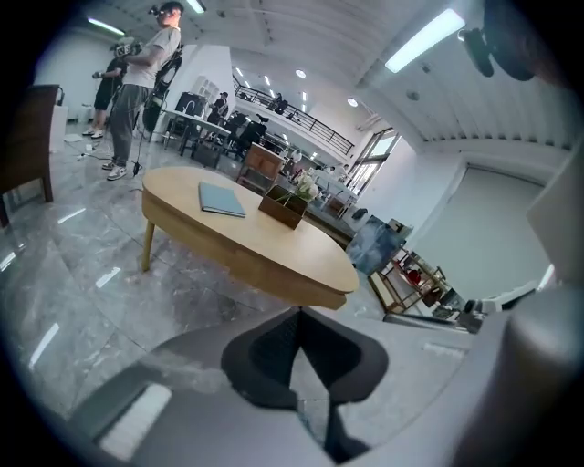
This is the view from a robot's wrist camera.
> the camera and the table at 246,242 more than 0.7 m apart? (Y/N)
N
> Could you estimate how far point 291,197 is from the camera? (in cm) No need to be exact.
64 cm or so.
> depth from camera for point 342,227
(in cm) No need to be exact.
I'd estimate 281 cm.
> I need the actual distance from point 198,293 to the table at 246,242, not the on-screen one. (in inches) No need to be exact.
The distance is about 18 in.
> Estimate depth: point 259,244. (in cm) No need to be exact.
About 38 cm.
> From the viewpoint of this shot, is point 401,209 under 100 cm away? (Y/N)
N
